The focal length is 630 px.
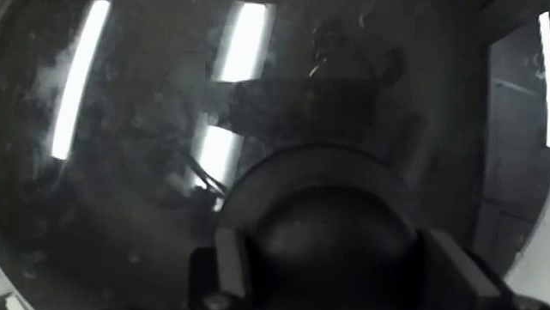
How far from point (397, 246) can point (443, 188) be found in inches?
2.80

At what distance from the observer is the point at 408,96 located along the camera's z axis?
22.2 centimetres

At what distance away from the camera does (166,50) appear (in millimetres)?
215

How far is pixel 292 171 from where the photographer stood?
0.562 feet

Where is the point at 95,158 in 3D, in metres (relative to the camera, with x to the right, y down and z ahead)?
(-0.063, 0.001, 0.216)

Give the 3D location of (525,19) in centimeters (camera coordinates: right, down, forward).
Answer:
(8.2, -4.4, 22.2)

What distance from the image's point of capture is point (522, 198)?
0.744ft

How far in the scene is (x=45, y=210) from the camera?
21.6 centimetres

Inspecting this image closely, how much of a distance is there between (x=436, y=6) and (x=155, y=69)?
0.096 meters

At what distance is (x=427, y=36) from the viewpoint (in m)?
0.221

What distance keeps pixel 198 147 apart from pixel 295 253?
0.074 meters

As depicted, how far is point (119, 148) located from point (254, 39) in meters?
0.059

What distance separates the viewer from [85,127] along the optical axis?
21.5 centimetres

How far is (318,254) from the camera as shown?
15.5cm

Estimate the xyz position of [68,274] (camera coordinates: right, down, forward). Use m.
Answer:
(-0.075, 0.043, 0.219)

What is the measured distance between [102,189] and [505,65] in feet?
0.473

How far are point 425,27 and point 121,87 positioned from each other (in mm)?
105

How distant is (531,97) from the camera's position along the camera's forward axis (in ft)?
0.737
